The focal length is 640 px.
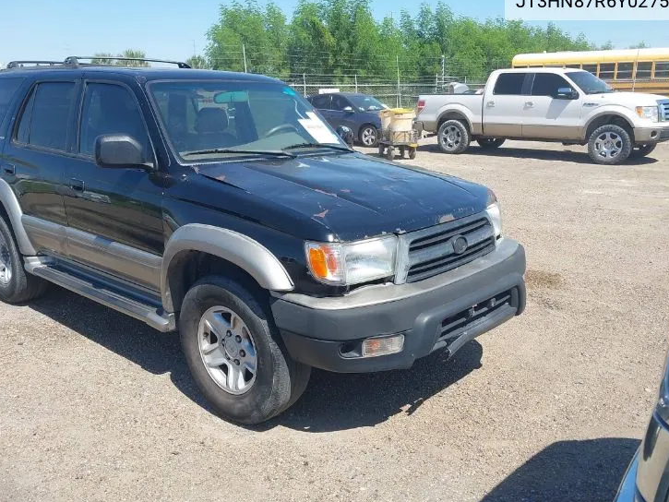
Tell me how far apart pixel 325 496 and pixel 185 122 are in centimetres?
247

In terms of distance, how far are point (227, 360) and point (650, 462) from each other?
8.45 feet

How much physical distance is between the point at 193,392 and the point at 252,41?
53498mm

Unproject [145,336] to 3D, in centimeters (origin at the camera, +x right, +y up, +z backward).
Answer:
(-147, -66, -492)

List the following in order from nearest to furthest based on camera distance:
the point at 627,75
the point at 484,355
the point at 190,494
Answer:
the point at 190,494
the point at 484,355
the point at 627,75

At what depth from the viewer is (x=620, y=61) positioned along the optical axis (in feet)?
81.0

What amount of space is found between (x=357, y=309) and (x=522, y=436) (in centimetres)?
126

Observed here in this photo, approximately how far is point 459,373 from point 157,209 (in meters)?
2.22

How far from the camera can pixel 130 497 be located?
3004mm

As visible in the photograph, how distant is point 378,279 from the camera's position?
10.6 feet

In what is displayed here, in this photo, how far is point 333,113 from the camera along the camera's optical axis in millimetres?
18674

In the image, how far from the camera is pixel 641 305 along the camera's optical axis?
17.6 feet

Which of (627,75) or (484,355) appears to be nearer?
(484,355)

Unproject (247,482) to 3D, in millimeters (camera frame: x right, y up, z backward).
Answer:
(-430, -1145, -3125)

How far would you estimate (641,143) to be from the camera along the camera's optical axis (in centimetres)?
1363

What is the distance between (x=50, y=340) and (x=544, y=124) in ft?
41.4

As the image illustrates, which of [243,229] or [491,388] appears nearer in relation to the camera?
[243,229]

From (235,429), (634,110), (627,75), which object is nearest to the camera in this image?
(235,429)

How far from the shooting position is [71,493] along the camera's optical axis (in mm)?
3043

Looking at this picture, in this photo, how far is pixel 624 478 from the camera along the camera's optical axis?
71.8 inches

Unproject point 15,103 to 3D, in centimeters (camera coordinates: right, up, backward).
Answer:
(-262, 121, -524)

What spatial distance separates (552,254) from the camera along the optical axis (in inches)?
273
